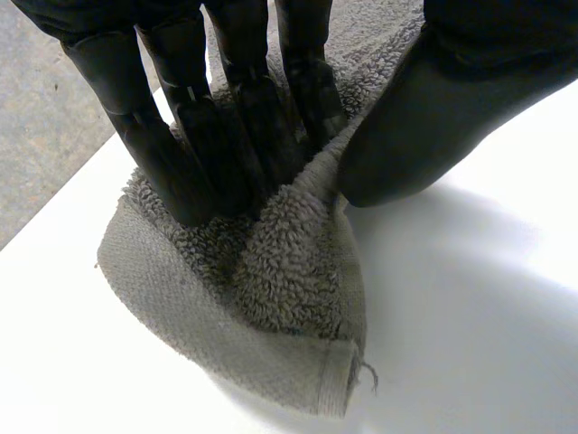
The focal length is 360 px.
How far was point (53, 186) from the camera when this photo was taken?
549 mm

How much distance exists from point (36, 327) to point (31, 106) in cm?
32.8

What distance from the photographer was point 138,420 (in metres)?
0.264

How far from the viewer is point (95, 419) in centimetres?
27.9

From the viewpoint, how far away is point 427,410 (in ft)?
0.667

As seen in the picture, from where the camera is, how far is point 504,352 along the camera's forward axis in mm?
206

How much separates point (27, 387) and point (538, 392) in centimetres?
40.7

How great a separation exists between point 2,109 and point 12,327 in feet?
1.008

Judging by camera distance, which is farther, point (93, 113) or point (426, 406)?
point (93, 113)

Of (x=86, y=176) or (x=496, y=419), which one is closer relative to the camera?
(x=496, y=419)

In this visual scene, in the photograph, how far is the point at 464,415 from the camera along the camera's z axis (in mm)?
195

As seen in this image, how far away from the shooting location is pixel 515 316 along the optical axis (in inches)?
8.48

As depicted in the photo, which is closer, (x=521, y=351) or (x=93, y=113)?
(x=521, y=351)

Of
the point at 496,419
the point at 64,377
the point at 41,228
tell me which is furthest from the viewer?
the point at 41,228

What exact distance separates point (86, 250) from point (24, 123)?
244 mm

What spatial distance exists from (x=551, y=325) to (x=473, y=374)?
0.054 metres

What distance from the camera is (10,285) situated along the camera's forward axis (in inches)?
17.47

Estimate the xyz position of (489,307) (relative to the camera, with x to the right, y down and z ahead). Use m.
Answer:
(0.126, 0.056, 0.223)

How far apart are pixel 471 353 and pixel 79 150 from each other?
59.2cm

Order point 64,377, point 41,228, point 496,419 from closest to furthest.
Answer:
point 496,419 → point 64,377 → point 41,228

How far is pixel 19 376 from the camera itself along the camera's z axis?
0.338 meters

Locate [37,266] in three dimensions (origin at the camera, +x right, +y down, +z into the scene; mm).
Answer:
(-319, 58, 444)

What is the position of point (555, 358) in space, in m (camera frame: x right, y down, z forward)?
(0.148, 0.077, 0.196)
